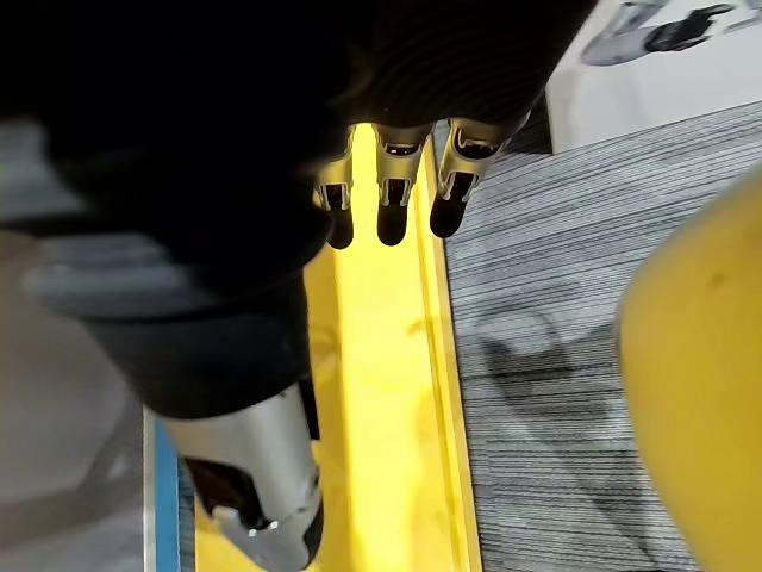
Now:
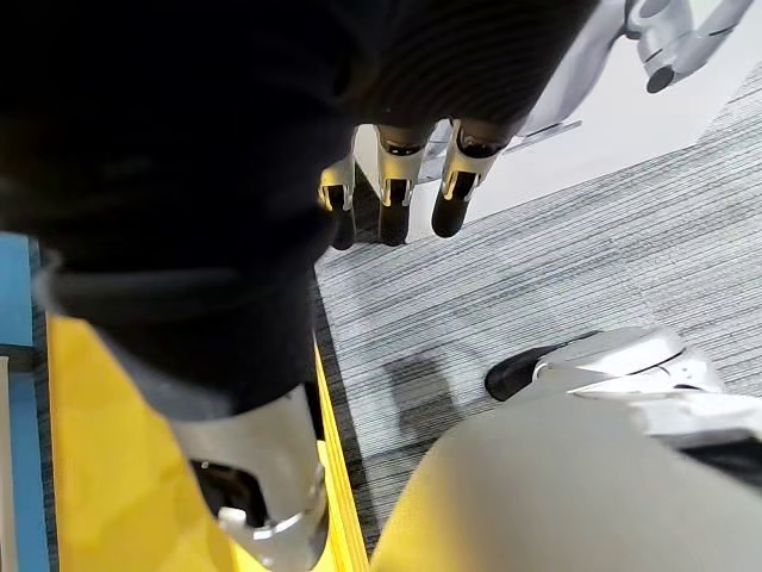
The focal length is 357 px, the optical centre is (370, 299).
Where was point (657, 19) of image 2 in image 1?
out of view
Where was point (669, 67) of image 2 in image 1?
out of view
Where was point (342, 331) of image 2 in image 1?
[459, 249]
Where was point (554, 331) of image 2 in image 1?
hidden
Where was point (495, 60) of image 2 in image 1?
on the gripper
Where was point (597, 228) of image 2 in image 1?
out of view
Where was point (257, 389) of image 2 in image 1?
on the gripper
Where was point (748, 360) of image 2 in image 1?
out of view
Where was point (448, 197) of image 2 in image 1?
on the gripper
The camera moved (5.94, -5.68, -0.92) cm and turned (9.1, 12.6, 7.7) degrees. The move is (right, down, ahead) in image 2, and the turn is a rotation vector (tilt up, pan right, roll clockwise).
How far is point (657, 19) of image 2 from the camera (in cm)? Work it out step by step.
In image 1: out of view, so can't triangulate
Depth by eye ≈ 30.4 cm
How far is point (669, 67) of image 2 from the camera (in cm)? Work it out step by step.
In image 1: out of view, so can't triangulate
Depth by eye ≈ 36.0 cm
